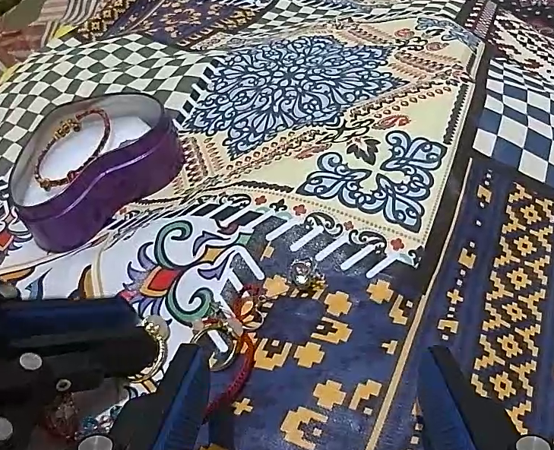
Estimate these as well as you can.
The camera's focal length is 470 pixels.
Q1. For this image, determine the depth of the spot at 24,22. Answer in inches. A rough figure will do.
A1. 36 inches

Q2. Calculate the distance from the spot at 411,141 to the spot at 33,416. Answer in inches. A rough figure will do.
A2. 7 inches

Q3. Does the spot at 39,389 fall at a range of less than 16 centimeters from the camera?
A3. yes

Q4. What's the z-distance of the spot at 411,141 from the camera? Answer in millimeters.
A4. 199 millimeters

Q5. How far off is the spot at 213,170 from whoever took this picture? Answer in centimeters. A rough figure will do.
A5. 25 centimeters

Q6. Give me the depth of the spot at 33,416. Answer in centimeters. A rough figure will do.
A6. 11 centimeters

